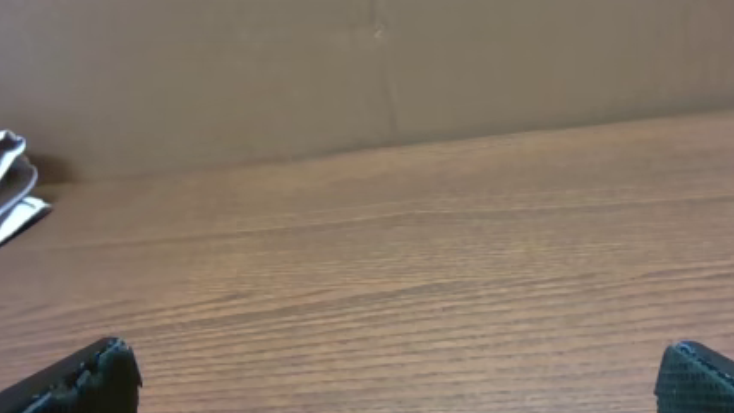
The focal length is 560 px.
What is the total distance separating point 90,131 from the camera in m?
0.702

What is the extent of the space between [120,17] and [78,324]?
0.337 meters

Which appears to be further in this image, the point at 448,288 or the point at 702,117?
the point at 702,117

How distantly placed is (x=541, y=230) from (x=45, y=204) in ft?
1.848

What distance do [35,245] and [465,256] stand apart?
464 millimetres

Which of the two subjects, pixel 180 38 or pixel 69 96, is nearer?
pixel 180 38

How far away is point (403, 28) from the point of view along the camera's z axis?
0.575 m

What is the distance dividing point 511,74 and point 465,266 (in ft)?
0.852

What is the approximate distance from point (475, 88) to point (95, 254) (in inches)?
16.87

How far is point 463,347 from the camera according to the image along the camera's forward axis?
356 millimetres

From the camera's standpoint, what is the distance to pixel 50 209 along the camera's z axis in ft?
2.264

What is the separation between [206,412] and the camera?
1.168 feet

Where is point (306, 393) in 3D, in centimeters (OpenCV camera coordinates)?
(-3.6, 11.4, 35.2)

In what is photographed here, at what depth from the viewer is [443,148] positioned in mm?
621

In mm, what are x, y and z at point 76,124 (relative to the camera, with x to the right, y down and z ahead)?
(-359, -103, 700)

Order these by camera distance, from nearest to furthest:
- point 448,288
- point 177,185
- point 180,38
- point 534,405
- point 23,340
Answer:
1. point 534,405
2. point 448,288
3. point 23,340
4. point 180,38
5. point 177,185

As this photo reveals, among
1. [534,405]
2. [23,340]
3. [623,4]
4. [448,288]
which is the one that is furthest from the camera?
[623,4]

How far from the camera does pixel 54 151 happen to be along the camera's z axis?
28.66 inches

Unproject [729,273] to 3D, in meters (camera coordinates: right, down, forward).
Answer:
(0.242, 0.045, 0.359)

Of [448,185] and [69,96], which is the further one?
[69,96]

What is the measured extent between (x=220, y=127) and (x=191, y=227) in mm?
148

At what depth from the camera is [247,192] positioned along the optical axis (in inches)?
24.51

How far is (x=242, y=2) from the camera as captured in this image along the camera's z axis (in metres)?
0.582
